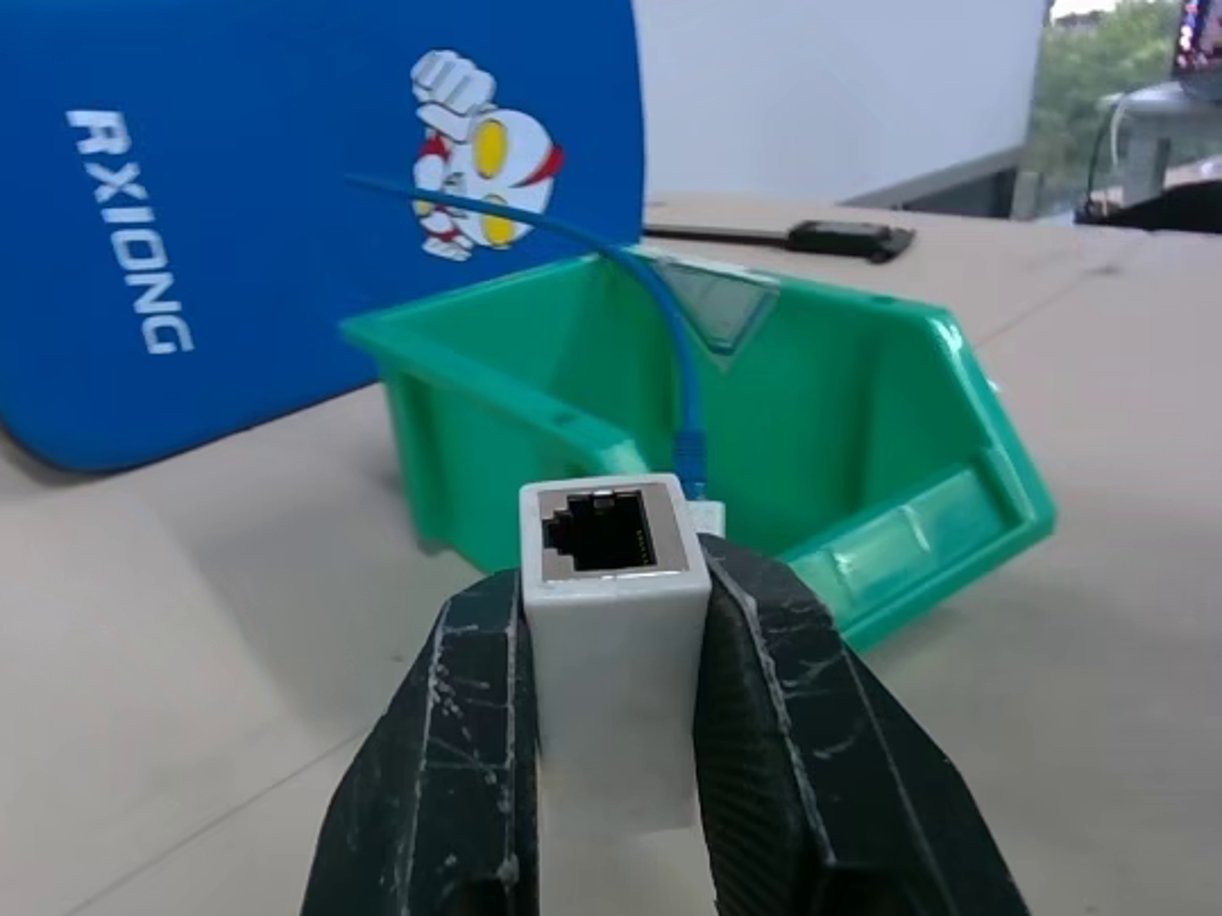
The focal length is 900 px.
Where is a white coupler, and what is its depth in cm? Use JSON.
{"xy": [613, 649], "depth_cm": 8.5}
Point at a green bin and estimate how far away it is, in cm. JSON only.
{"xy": [912, 529], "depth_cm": 20.5}
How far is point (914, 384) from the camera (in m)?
0.228
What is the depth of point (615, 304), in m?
0.306
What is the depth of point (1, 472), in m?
0.395
